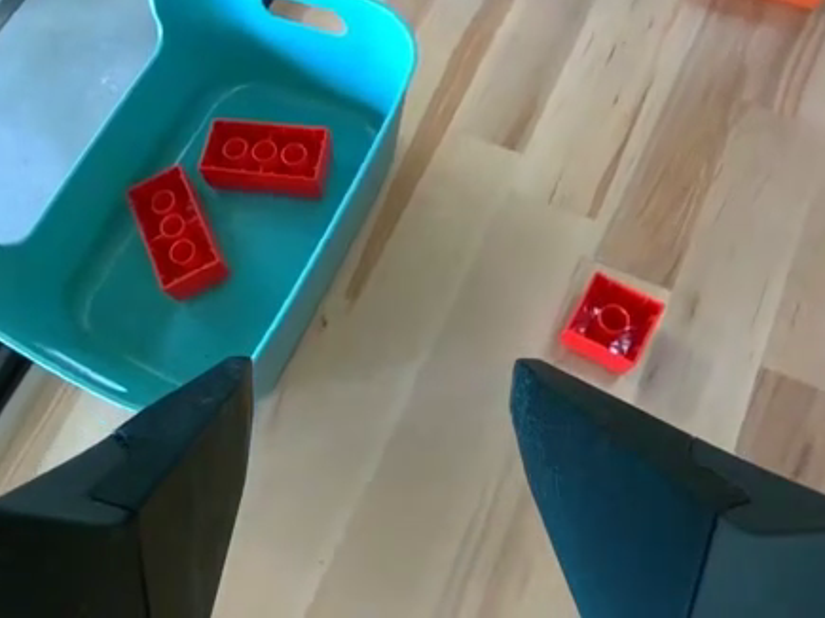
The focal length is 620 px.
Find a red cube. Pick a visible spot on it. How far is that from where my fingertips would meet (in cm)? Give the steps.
Where the fingertips would meet: pixel (395, 390), depth ≈ 11.0 cm
Red cube: pixel (613, 321), depth ≈ 26.8 cm
Ahead = object depth - fingertip depth = 26.8 - 11.0 = 15.8 cm
Right of the fingertips ≈ 11.0 cm
Down from the fingertips ≈ -0.2 cm
Total distance = √(ahead² + right² + down²) = √(15.8² + 11.0² + (-0.2)²) = 19.3 cm
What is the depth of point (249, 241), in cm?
32.1
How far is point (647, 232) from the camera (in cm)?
29.7
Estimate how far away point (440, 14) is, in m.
0.365
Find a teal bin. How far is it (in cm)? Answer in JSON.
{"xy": [294, 107], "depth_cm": 34.7}
